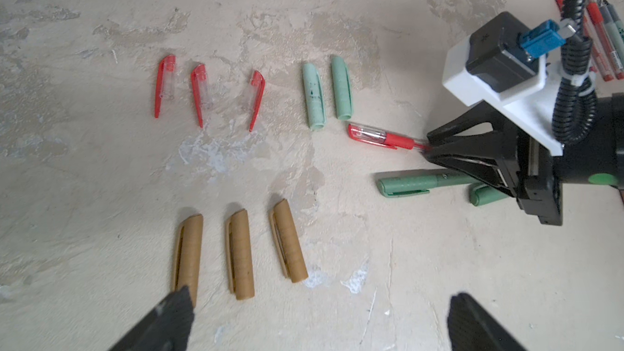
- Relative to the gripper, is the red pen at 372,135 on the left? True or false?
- false
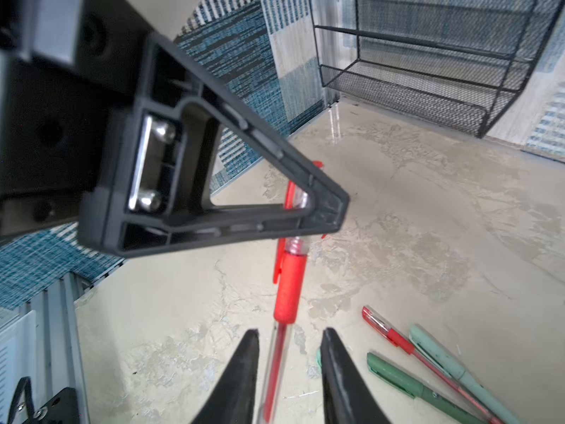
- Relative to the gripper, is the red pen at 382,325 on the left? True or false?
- false
